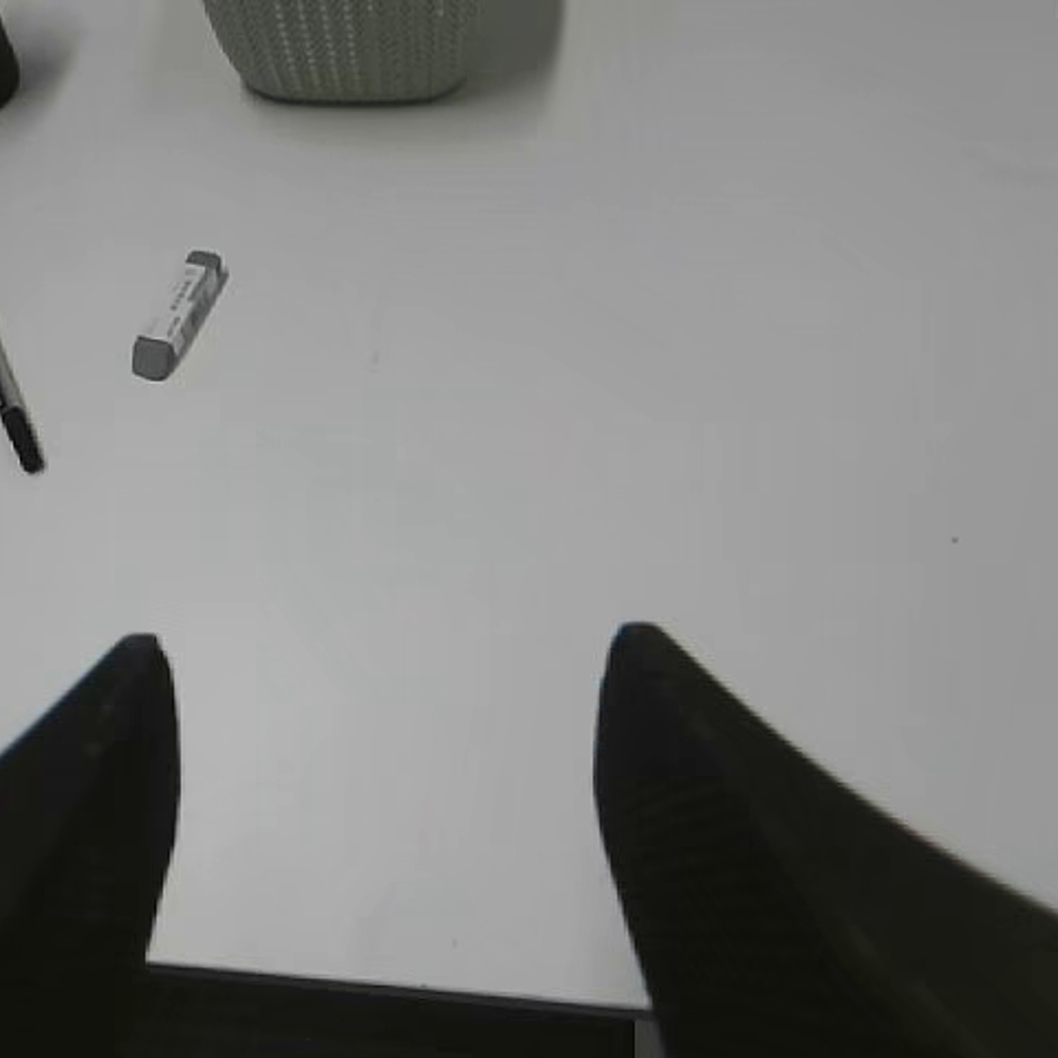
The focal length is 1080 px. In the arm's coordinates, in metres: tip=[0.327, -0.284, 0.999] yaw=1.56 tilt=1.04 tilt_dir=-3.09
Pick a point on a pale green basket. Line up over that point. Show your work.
Pale green basket: pixel (355, 45)
Spot straight below the gripper: (462, 1037)
Offset right in the picture ≈ -0.026 m
Offset up in the picture ≈ 0.397 m
Picture right, in the arm's axes = (cos(yaw), sin(yaw)) = (cos(1.56), sin(1.56)) = (0.011, 1.000)
Picture up, in the arm's axes = (-sin(yaw), cos(yaw)) = (-1.000, 0.011)
Move = offset right · picture right + offset up · picture up = -0.026 · (0.011, 1.000) + 0.397 · (-1.000, 0.011) = (-0.397, -0.022) m
New position = tip + move = (0.327, -0.284) + (-0.397, -0.022) = (-0.070, -0.306) m
Length of the move = √((-0.397)² + (-0.022)²) = 0.398 m
Lined up already (within 0.02 m)? 0.398 ≥ 0.02, so no
